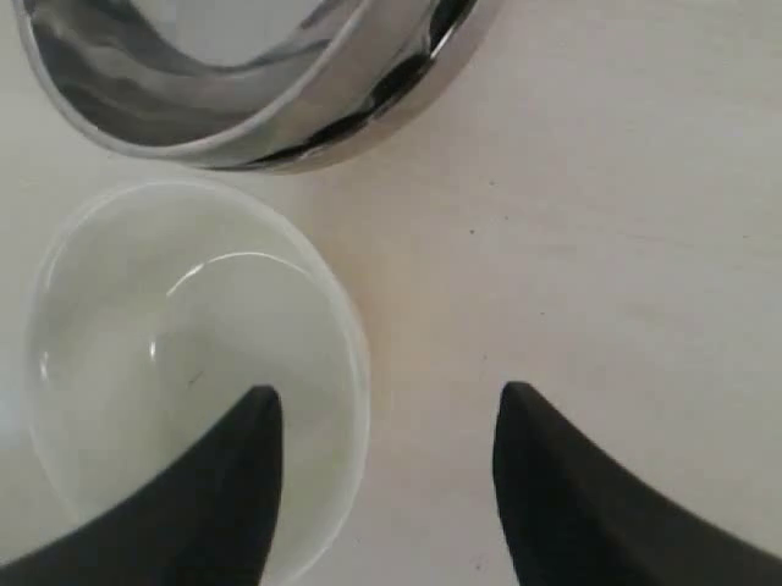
- How far apart sideways are the gripper tips and the steel bowl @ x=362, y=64, and in what direction?
- left: 4 mm
- After a 10 mm push forward along its pointing axis, is the end effector still shy of the steel bowl?
a. Yes
b. No
- a. Yes
- Gripper-frame vertical error to the steel bowl?
a. up: 68 mm
b. down: 68 mm
- a. up: 68 mm
